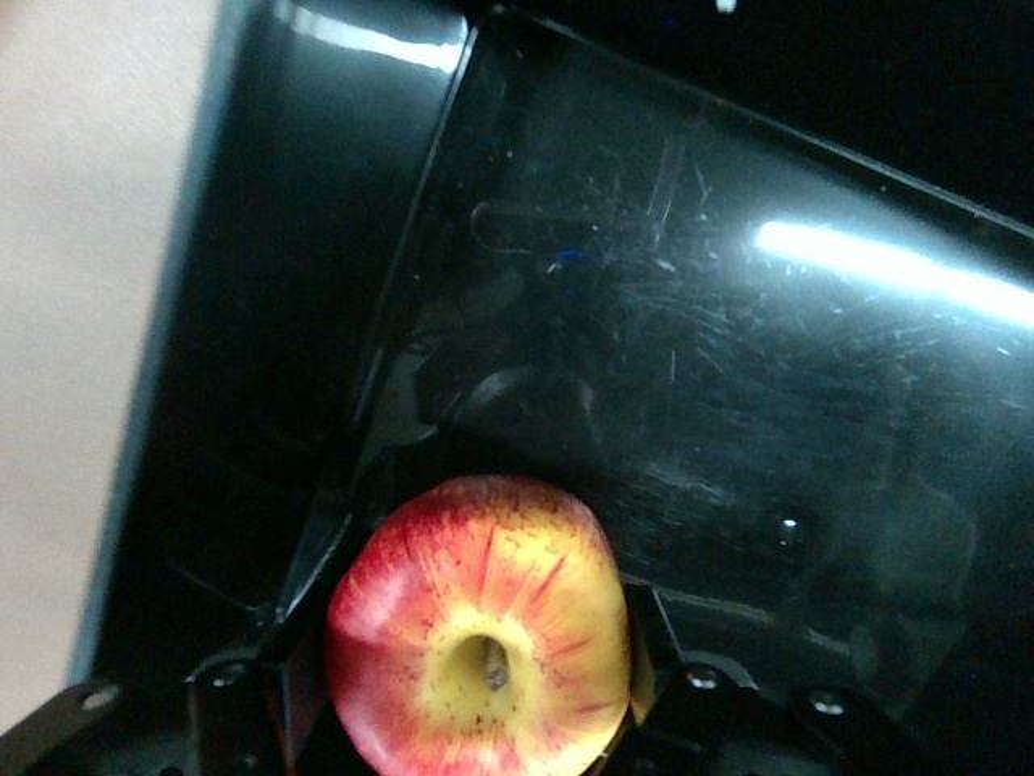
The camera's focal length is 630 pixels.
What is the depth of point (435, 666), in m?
0.128
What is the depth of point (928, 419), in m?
0.190
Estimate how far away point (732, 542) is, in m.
0.207
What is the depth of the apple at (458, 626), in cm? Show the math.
True size ≈ 6.5 cm
Endpoints: (327, 626), (629, 626)
Apparent size = 629 - 327 = 302 px
Distance = focal length * true size / apparent size = 630 * 6.5 / 302 = 13.6 cm
